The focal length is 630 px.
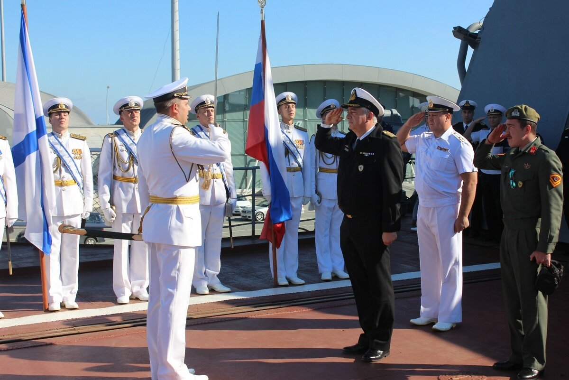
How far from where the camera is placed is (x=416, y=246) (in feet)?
27.8

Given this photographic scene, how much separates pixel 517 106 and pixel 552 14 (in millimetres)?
5246

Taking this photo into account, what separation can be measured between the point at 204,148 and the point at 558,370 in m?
2.65

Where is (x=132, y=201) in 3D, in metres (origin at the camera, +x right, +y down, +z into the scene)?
(-1.43, 0.11, 5.93)

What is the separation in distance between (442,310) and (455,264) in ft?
1.24

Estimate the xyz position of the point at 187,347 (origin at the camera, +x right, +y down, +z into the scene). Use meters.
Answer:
(-0.71, 1.15, 4.59)

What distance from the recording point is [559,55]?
27.5 feet

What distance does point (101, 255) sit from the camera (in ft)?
25.6

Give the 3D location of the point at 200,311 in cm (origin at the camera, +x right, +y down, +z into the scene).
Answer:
(-74, 106, 551)

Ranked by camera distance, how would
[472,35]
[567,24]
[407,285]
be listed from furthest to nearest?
[472,35]
[567,24]
[407,285]

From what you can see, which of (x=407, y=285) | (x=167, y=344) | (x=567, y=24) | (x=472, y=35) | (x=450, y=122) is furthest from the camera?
(x=472, y=35)

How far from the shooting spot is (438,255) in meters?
5.14

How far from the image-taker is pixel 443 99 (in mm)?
4906

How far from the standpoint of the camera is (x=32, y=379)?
395 cm

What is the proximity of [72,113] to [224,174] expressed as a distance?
69.7 ft

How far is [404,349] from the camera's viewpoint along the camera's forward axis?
14.8ft

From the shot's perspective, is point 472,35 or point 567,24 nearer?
point 567,24

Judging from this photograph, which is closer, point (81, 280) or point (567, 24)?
point (81, 280)

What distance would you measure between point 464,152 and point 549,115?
423 cm

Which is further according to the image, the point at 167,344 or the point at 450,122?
the point at 450,122

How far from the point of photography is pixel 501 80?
365 inches

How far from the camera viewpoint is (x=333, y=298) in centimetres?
592

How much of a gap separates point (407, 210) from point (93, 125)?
45.3ft
